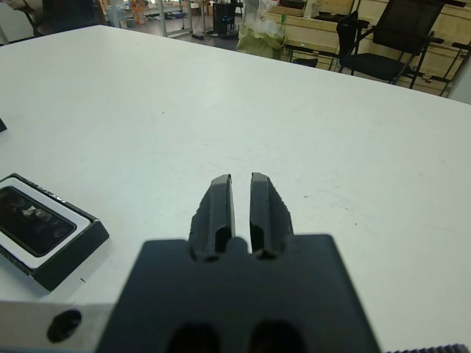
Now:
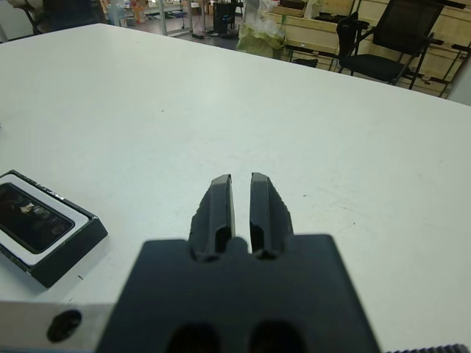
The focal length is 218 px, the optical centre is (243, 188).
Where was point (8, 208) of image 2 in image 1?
[10, 211]
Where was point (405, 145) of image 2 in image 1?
[406, 145]
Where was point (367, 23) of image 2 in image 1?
[367, 22]
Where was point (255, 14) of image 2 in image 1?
[255, 14]
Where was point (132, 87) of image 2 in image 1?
[132, 88]
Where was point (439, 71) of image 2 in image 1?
[440, 70]
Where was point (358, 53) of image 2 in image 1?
[358, 52]
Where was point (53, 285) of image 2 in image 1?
[55, 288]
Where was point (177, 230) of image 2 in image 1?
[178, 232]
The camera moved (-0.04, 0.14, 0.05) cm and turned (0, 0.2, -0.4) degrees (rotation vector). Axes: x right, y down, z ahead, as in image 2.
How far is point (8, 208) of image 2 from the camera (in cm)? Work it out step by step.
In image 1: (10, 211)
Lens distortion: too large to triangulate
Estimated depth ~ 15.4 cm
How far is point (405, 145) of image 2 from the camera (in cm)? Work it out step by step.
In image 1: (406, 145)
Lens distortion: small
Corrected for the turn = (406, 145) rotated by (0, -0.2, 0.4) degrees = (405, 146)
Parallax in y = 146 - 145 = 1 px, too small to triangulate
Estimated depth ~ 29.6 cm
